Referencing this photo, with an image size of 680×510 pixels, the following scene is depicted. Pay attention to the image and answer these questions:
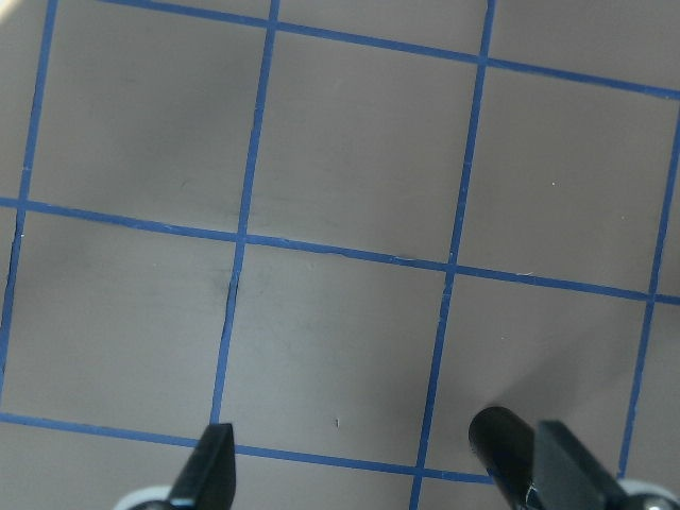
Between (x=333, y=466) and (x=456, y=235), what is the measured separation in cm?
30.1

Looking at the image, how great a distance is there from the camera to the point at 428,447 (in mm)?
568

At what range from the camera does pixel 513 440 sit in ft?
1.58

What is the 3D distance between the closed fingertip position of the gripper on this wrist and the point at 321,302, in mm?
399

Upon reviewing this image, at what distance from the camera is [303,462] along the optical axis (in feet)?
1.84

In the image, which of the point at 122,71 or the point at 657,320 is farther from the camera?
the point at 657,320

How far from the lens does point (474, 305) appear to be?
0.56 meters

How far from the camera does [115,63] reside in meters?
0.54

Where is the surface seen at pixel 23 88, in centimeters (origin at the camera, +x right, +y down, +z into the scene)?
(-35.1, -18.1, 53.5)

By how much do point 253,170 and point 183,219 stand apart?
0.10 metres

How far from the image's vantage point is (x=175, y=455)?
0.55 metres

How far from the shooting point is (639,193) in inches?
22.44

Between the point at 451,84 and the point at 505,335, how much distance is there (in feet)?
0.96

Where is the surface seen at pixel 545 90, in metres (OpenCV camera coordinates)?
(0.230, -0.187, 0.562)

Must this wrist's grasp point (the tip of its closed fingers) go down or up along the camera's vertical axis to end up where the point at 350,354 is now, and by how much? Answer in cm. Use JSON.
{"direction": "down", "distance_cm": 5.6}

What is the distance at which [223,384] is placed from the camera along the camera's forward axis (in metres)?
0.56

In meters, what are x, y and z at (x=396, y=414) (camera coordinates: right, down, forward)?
(0.060, 0.185, 0.565)

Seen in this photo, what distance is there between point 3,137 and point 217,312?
0.990 feet

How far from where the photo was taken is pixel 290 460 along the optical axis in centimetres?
56.1

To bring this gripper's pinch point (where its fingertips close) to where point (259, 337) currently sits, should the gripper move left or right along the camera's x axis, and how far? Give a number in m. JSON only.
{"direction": "left", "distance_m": 0.108}

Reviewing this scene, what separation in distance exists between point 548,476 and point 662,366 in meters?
0.55

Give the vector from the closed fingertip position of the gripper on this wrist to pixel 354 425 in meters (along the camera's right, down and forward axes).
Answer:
(-0.001, 0.138, 0.402)

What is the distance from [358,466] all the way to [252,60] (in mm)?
476
